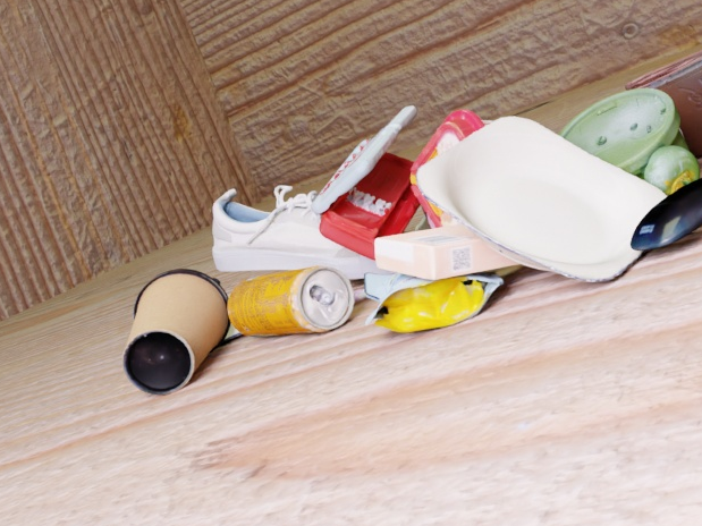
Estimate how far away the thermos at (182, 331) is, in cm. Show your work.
Edge pixels: (174, 269), (174, 391)
Actual size parallel to the image plane ~ 11.3 cm
Apparent size = 391 - 269 = 122 px
Focal length ~ 1040 px
Distance = focal length * actual size / apparent size = 1040 * 11.3 / 122 = 96.3 cm
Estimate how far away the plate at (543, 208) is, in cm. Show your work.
Edge pixels: (446, 150), (641, 256)
Actual size parallel to the image plane ~ 16.3 cm
Apparent size = sqrt((641 - 446)**2 + (256 - 150)**2) = 222 px
Distance = focal length * actual size / apparent size = 1040 * 16.3 / 222 = 76.4 cm
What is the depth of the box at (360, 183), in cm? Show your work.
Edge pixels: (417, 110), (320, 231)
Actual size parallel to the image plane ~ 15.7 cm
Apparent size = sqrt((417 - 320)**2 + (231 - 110)**2) = 155 px
Distance = focal length * actual size / apparent size = 1040 * 15.7 / 155 = 105.3 cm
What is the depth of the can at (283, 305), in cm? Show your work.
Edge pixels: (226, 305), (355, 297)
Actual size parallel to the image plane ~ 11.8 cm
Apparent size = sqrt((355 - 226)**2 + (305 - 297)**2) = 129 px
Distance = focal length * actual size / apparent size = 1040 * 11.8 / 129 = 95.1 cm
